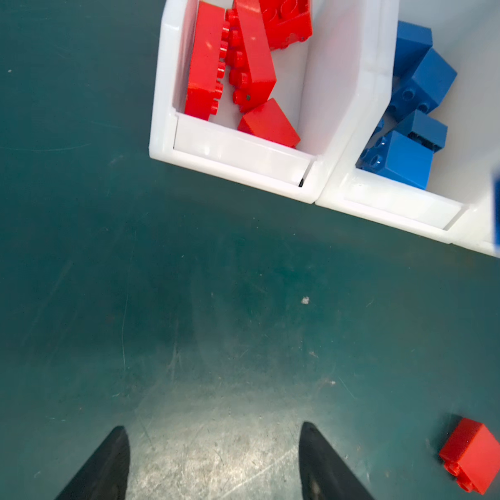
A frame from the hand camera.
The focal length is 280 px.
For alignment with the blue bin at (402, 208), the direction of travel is right.
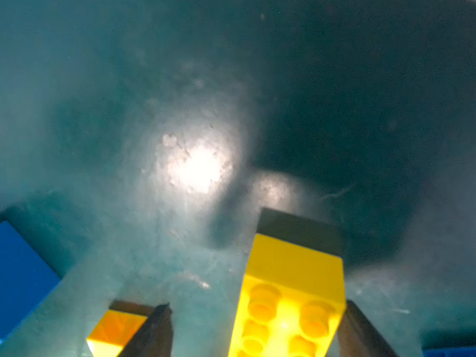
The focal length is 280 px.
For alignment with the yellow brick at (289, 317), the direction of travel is right.
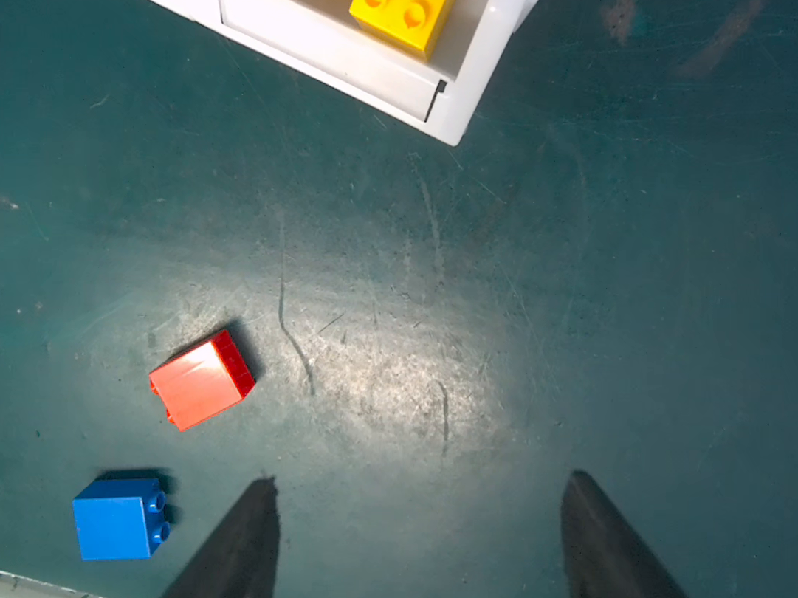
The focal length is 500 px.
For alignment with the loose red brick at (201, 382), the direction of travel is left.
